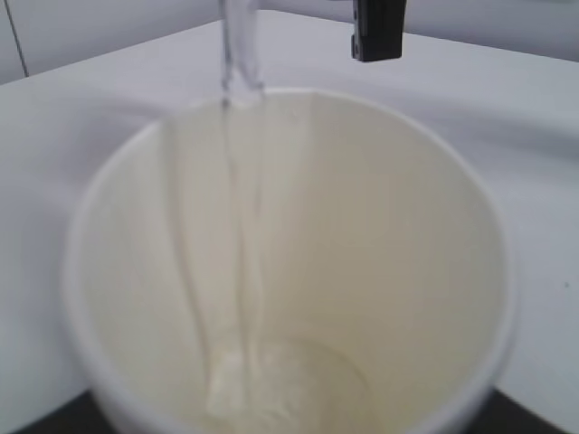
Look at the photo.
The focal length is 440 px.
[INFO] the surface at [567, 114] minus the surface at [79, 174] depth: 119 mm
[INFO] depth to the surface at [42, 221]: 215 mm
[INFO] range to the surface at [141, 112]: 329 mm
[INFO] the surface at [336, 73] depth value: 433 mm
